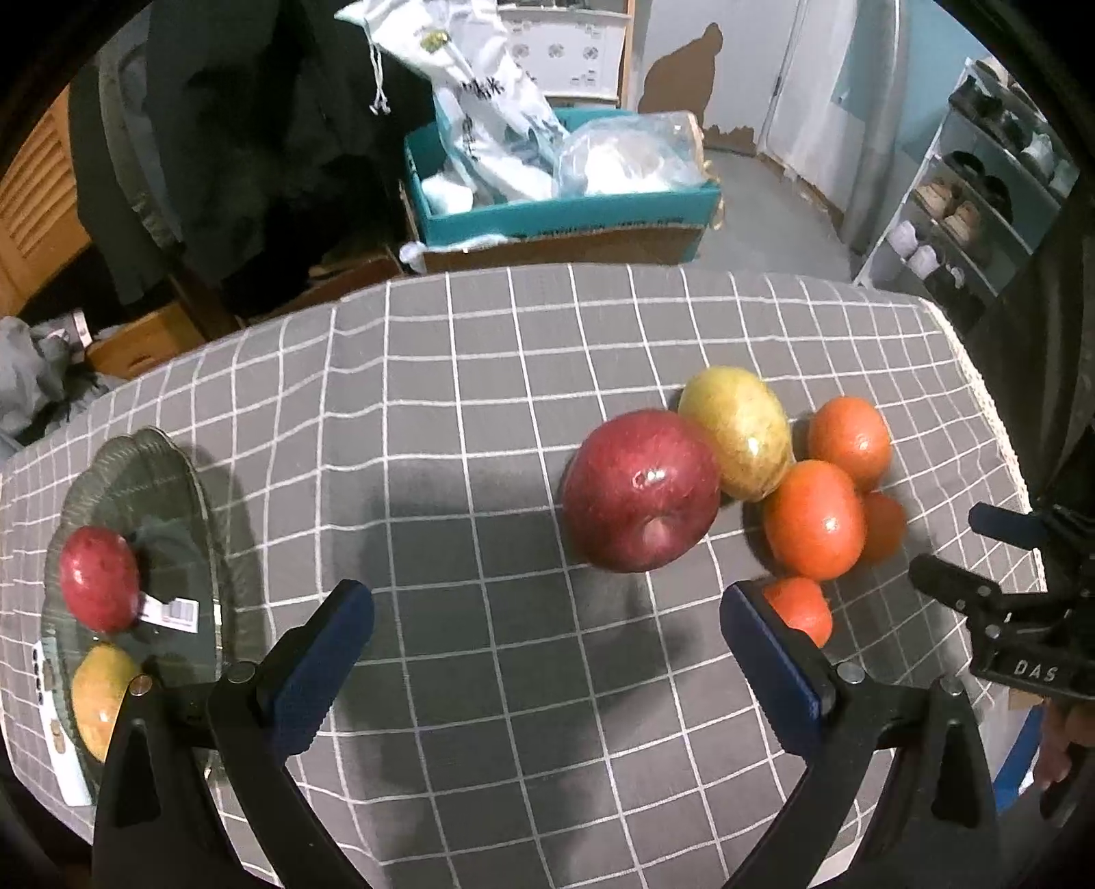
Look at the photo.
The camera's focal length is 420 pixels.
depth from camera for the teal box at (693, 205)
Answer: 40.8 centimeters
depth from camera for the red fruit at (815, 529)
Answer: 17.0 centimeters
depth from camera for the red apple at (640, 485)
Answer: 15.6 centimeters
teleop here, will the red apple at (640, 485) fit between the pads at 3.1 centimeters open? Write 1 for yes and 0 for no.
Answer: 0
